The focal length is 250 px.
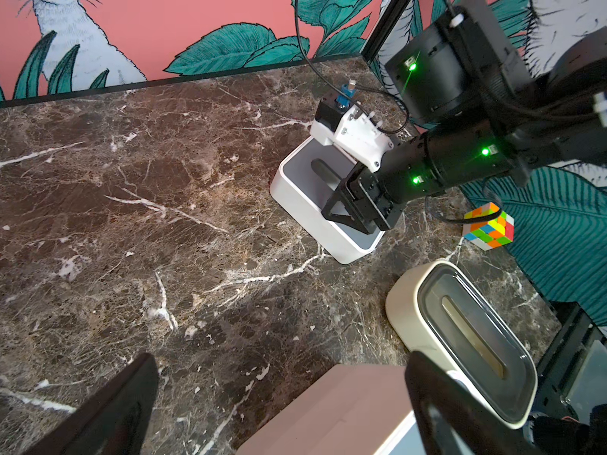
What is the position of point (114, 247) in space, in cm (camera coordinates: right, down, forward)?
(-24.0, 2.4, 30.3)

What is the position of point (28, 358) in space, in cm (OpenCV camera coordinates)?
(-28.1, 12.6, 23.8)

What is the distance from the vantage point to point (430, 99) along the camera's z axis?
0.690 feet

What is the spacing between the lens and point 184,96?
1.402 ft

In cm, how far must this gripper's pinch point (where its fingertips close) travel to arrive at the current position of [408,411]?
14.0

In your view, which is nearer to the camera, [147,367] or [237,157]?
[147,367]

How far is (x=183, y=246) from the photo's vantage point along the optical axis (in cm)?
33.6

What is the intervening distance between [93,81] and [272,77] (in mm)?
320

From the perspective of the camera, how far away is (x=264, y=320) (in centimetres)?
34.3

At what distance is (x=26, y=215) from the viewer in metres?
0.277

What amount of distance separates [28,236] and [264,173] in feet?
1.045

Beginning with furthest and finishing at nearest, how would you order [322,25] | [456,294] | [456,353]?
1. [322,25]
2. [456,294]
3. [456,353]

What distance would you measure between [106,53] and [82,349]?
1.289 ft

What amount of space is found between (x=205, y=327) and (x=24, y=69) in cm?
41.7

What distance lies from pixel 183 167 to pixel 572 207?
721 mm

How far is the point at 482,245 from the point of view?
21.53 inches

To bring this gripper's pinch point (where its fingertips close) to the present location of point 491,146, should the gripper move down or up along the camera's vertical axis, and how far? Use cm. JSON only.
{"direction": "up", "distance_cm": 10.7}

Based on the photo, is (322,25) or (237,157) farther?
(322,25)

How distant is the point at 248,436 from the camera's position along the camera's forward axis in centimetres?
28.9

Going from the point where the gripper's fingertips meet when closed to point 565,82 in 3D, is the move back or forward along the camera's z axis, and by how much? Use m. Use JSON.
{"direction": "forward", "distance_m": 0.074}

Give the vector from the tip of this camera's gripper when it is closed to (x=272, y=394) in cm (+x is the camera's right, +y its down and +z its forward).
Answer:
(-2.9, 14.3, 21.9)

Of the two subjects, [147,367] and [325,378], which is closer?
[147,367]

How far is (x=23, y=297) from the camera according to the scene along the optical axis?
25.1cm

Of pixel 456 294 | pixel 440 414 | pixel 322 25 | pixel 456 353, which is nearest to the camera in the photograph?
pixel 440 414

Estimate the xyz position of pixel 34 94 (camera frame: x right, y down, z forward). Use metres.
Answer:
(-0.401, -0.185, 0.337)

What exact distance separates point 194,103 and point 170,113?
4.7cm

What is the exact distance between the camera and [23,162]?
0.295 meters
